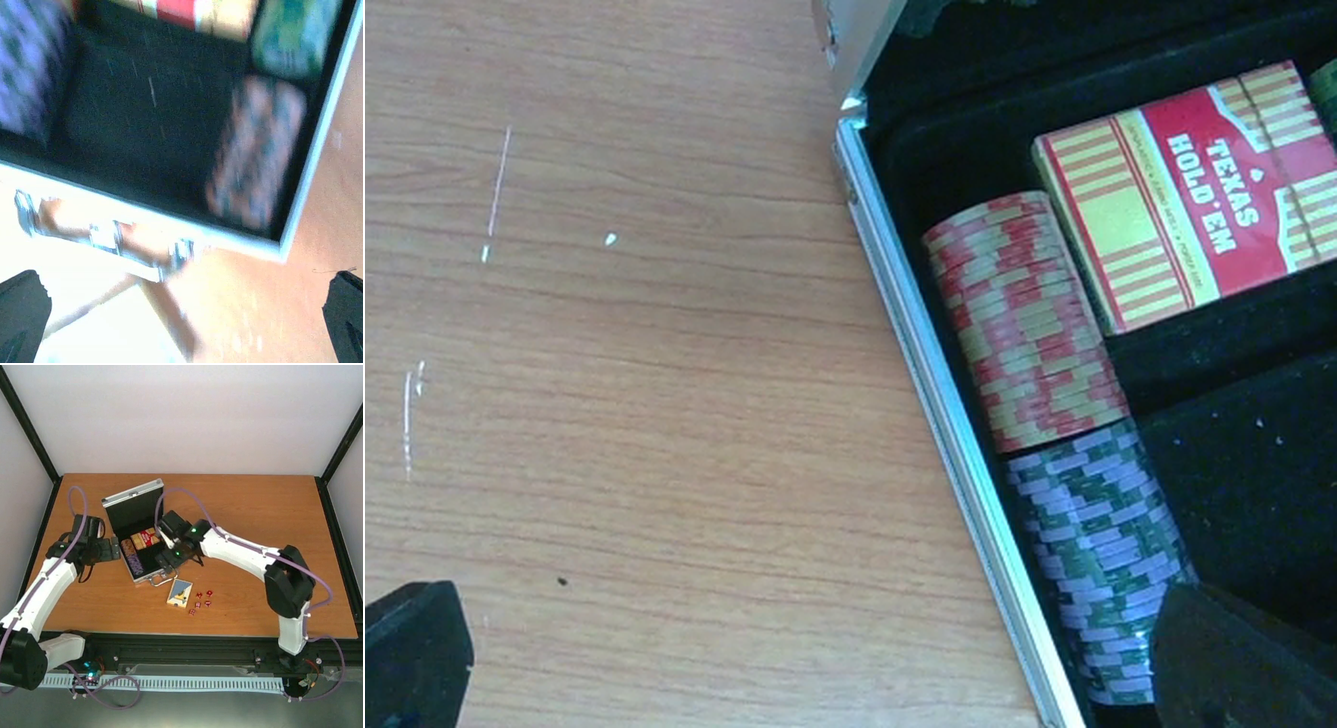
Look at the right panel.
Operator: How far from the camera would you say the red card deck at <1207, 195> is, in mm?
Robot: around 235 millimetres
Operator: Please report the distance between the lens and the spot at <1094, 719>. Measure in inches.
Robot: around 8.2 inches
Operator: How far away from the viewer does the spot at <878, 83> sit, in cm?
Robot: around 21.2 centimetres
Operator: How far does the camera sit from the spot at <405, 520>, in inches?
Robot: around 8.6 inches
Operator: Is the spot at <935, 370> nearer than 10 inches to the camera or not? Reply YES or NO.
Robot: YES
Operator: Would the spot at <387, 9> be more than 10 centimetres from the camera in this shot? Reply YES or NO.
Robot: YES
